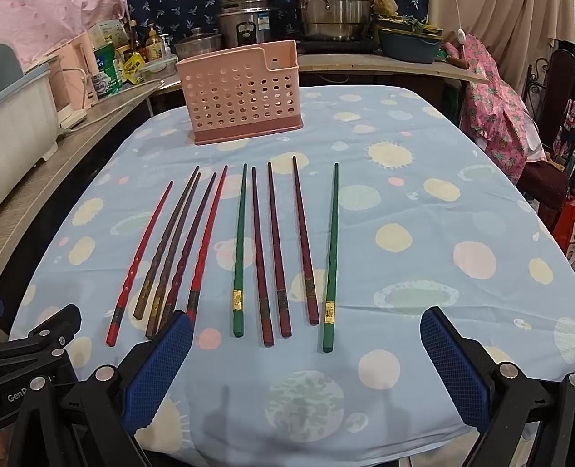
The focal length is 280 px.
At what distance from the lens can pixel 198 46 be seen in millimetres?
829

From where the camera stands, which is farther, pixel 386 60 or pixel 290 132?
pixel 386 60

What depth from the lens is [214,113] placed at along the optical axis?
410 millimetres

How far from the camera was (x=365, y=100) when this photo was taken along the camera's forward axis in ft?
1.707

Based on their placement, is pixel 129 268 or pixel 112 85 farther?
pixel 112 85

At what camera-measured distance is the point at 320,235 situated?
0.881 ft

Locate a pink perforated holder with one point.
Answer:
(242, 97)

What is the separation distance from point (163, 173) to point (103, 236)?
0.134 metres

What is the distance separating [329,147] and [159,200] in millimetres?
245

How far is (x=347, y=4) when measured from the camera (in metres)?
0.703

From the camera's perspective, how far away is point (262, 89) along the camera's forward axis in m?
0.391

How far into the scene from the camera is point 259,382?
0.175 metres

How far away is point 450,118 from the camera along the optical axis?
896mm

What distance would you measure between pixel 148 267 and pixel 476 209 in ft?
1.189

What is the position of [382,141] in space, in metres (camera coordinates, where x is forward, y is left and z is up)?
(0.385, -0.139, 0.137)

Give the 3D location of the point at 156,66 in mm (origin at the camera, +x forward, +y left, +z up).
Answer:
(775, 467, 573)

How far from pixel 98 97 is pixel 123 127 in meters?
0.333

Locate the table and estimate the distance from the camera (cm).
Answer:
(464,201), 27.7 cm

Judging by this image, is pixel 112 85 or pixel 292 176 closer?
pixel 292 176
